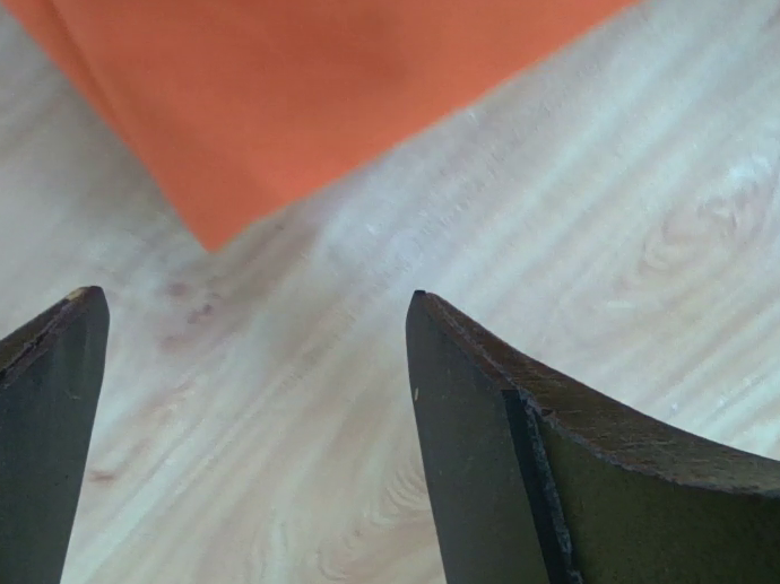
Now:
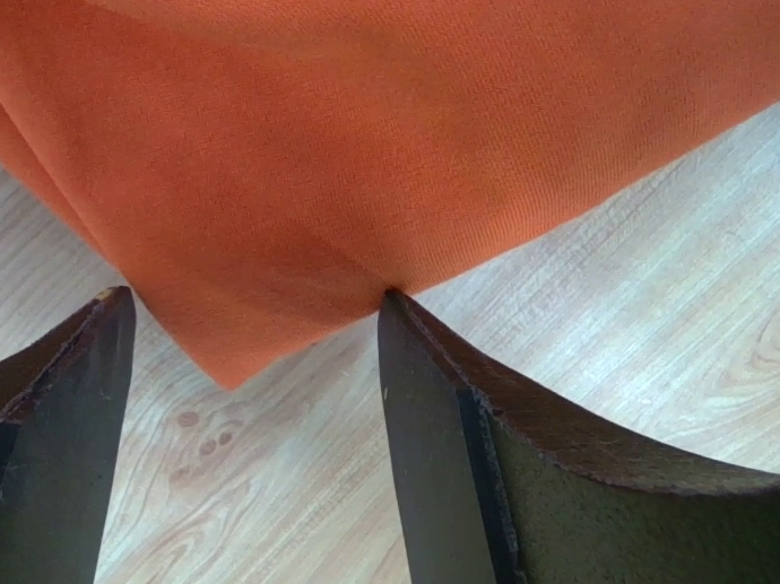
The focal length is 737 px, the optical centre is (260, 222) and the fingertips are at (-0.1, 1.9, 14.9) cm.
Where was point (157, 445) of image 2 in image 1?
[151, 312]
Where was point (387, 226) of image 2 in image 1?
[328, 117]
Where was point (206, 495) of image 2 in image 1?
[189, 363]
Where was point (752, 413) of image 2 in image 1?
[644, 318]
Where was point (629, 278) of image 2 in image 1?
[531, 187]
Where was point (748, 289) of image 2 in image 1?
[631, 203]
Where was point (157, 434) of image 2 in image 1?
[151, 301]
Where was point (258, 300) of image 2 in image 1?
[233, 178]
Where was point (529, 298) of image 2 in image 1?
[452, 197]
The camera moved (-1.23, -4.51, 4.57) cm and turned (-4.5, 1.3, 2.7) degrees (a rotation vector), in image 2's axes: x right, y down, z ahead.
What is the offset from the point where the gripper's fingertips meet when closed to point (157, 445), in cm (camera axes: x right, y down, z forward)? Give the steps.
Same point in image 1: (151, 312)
Lens distortion: small
Without the rotation = (151, 312) rotated by (4.5, -1.3, -2.7) degrees = (138, 259)
Parallax in y = 259 - 445 = -186 px
Pixels from centre = 259 - 222 = 37 px
Depth = (focal length * move down - pixels from centre * move ahead) / parallax = (737 * (-4.51) - 37 * 4.57) / (-186) = (-3323.87 - 169.09) / (-186) = -3492.96 / (-186) = 18.8 cm
Right of the camera = (x - centre x) * depth / focal length = (157 - 260) * 18.8 / 737 = -2.6 cm
Down from the camera = (y - centre y) * depth / focal length = (445 - 222) * 18.8 / 737 = 5.7 cm
Offset = (right, down, depth) - fingertips = (-2.6, 5.7, 18.8) - (-0.1, 1.9, 14.9) = (-2.5, 3.8, 3.9) cm
Between the fingers? no
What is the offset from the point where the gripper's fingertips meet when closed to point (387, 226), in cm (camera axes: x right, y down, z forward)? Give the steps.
Same point in image 1: (328, 117)
Lens distortion: small
Without the rotation = (328, 117) rotated by (4.5, -1.3, -2.7) degrees = (306, 55)
Parallax in y = 55 - 226 = -171 px
Pixels from centre = 55 - 222 = -167 px
Depth = (focal length * move down - pixels from centre * move ahead) / parallax = (737 * (-4.51) - (-167) * 4.57) / (-171) = (-3323.87 - (-763.19)) / (-171) = -2560.68 / (-171) = 15.0 cm
Right of the camera = (x - centre x) * depth / focal length = (387 - 260) * 15.0 / 737 = 2.6 cm
Down from the camera = (y - centre y) * depth / focal length = (226 - 222) * 15.0 / 737 = 0.1 cm
Offset = (right, down, depth) - fingertips = (2.6, 0.1, 15.0) - (-0.1, 1.9, 14.9) = (2.7, -1.8, 0.1) cm
Between the fingers? maybe
